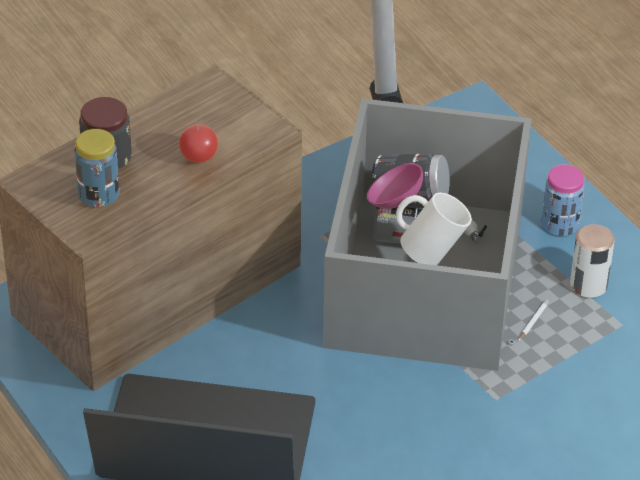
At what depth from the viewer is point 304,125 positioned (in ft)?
18.050

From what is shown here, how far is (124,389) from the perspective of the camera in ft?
12.289

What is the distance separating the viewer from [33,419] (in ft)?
12.179

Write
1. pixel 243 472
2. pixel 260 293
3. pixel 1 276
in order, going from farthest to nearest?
pixel 1 276 > pixel 260 293 > pixel 243 472

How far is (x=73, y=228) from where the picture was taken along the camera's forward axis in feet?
11.758

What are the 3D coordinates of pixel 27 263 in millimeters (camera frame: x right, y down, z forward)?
(-483, 39, 3716)

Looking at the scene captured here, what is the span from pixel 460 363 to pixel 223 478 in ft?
1.603

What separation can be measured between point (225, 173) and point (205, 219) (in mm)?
86

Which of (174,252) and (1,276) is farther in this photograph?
(1,276)

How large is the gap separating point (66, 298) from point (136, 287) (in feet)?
0.378

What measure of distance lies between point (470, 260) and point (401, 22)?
6.239 feet

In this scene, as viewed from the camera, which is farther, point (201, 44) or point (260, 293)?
point (201, 44)

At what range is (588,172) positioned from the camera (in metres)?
5.395

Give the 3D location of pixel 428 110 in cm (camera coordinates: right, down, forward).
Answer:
(19.0, -22.7, 394.2)

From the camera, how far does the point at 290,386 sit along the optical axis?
3.772m

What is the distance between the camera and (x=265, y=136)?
374.6 centimetres

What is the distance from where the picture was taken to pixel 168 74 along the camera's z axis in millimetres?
5632
